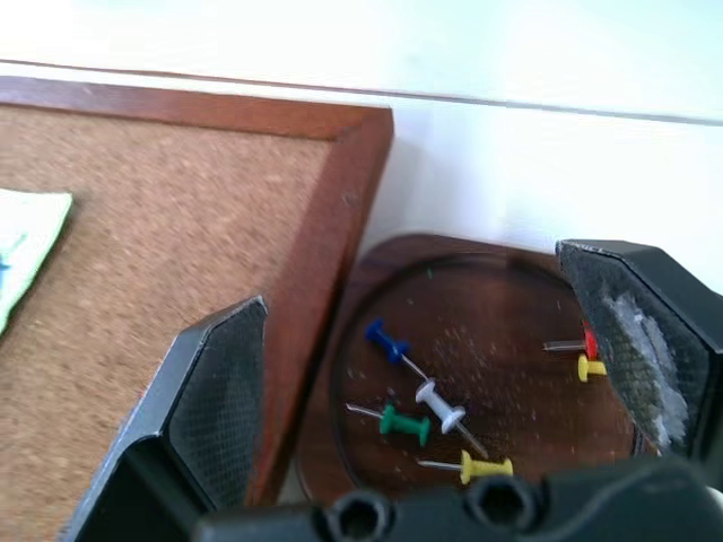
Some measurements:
[request] How far away does the point at <546, 351> sit from the point where this was shot? Answer in a sentence.
[reply] The estimated depth of the point at <546, 351> from the camera is 143 millimeters.
[request] the point at <133, 94> vs the point at <158, 464>, which is further away
Answer in a sentence.
[reply] As for the point at <133, 94> and the point at <158, 464>, the farther away is the point at <133, 94>.
[request] Identify the one closer to the camera: the point at <502, 122> or the point at <198, 302>. Answer in a sentence.
[reply] Of the two, the point at <502, 122> and the point at <198, 302>, the one nearest the camera is the point at <198, 302>.
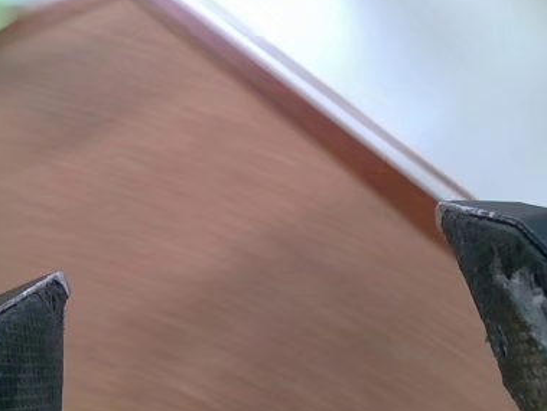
[request] How far away does the point at <127, 130> sit from the point where this was shot? Answer in a sentence.
[reply] The estimated depth of the point at <127, 130> from the camera is 310 millimeters.
[request] the point at <541, 307> vs the point at <81, 254>, which is further away
Answer in a sentence.
[reply] As for the point at <541, 307> and the point at <81, 254>, the farther away is the point at <81, 254>.
[request] Identify the one closer to the camera: the point at <29, 292> or the point at <181, 139>. Answer in a sentence.
[reply] Of the two, the point at <29, 292> and the point at <181, 139>, the one nearest the camera is the point at <29, 292>.
